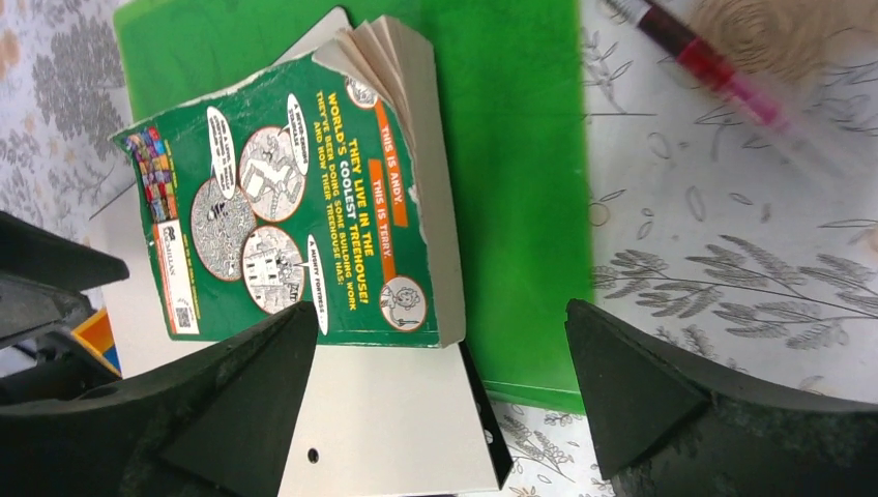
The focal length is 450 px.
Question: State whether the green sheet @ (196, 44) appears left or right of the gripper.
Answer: left

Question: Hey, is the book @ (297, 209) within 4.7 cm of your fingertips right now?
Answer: No

